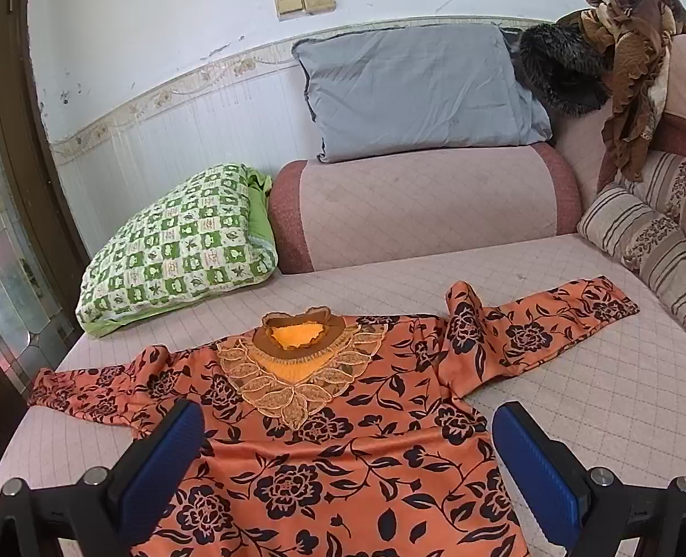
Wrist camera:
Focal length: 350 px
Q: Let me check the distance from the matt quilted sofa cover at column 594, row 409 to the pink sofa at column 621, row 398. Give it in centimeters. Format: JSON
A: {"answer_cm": 4.9}
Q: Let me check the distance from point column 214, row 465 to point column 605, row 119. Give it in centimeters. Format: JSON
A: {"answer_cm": 106.9}
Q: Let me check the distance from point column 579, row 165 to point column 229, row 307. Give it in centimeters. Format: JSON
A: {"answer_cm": 93.2}
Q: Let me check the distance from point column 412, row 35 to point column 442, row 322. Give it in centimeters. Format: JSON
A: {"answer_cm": 77.0}
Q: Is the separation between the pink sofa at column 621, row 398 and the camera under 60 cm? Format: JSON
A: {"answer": true}
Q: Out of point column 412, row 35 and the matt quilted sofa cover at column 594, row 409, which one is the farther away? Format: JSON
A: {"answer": "point column 412, row 35"}
